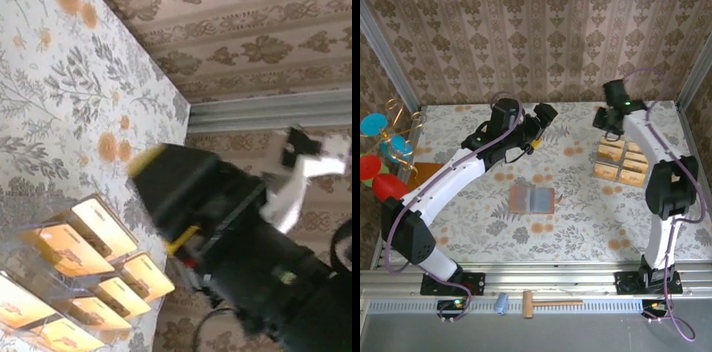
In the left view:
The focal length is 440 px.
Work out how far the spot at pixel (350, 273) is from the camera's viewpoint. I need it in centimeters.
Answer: around 24.5 cm
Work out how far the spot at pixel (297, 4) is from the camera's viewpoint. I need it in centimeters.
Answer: around 56.1 cm
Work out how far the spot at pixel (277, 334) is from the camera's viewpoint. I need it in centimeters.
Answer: around 24.7 cm
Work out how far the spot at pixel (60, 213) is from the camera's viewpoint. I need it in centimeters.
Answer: around 35.8 cm
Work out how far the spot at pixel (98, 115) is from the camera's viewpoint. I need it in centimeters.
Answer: around 55.4 cm
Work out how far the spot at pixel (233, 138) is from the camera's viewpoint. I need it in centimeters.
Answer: around 81.3 cm
